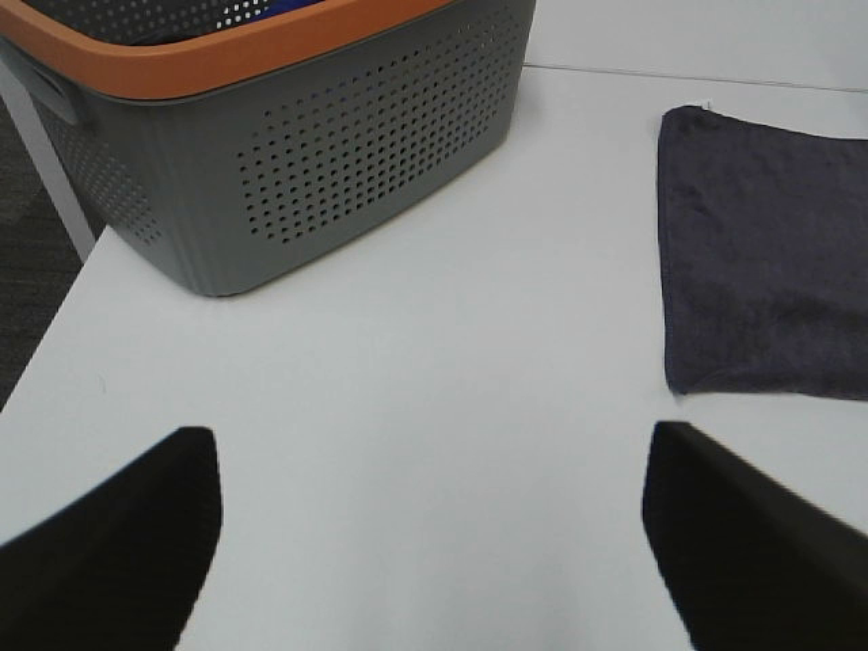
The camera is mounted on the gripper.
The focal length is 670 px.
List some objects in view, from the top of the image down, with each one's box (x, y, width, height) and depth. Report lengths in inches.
- gray plastic basket: [3, 0, 531, 296], 15.9 in
- blue fabric item: [658, 107, 210, 293], 21.6 in

